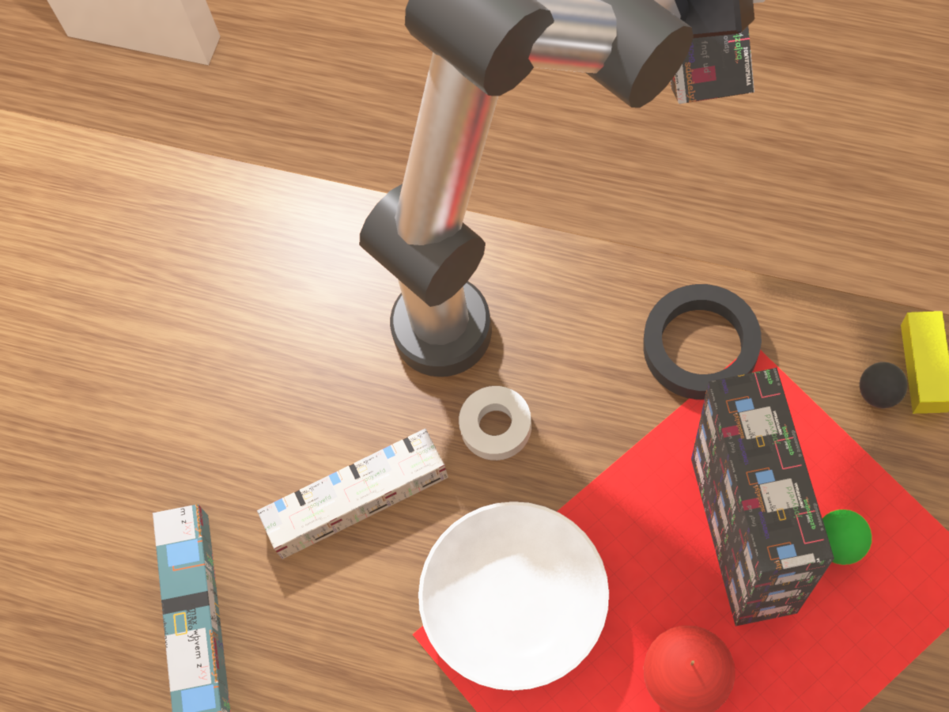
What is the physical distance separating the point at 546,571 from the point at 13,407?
543 mm

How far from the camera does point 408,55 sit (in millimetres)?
2291

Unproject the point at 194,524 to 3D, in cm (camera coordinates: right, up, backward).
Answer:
(-25.3, -15.2, -126.7)

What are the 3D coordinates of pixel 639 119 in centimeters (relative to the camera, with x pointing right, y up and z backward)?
(26.0, 37.4, -221.4)

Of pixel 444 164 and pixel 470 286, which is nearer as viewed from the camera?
pixel 444 164

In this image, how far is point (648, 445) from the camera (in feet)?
4.277

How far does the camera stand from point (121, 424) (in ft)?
4.433

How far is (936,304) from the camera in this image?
6.757ft

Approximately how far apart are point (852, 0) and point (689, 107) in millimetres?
332

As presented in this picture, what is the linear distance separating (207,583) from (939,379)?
2.250 ft

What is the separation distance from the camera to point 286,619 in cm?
126.7

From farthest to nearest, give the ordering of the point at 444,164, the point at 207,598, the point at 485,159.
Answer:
the point at 485,159, the point at 207,598, the point at 444,164

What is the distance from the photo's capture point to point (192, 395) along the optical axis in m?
1.357

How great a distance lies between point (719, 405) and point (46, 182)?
763 millimetres

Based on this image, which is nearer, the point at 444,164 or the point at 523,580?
the point at 444,164

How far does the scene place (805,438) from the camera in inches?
50.99

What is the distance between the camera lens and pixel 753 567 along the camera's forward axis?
108.3 cm

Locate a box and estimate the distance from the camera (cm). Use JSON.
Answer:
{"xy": [353, 494], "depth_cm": 126.8}
